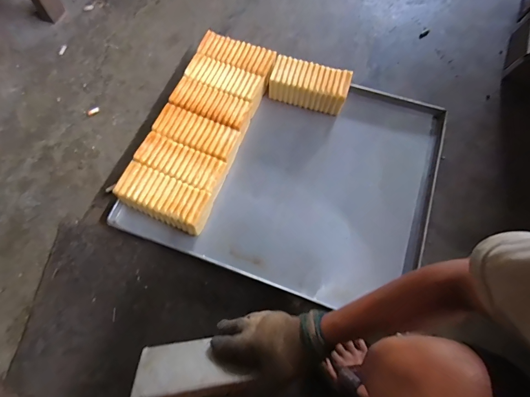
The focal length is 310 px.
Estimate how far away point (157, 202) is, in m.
0.627
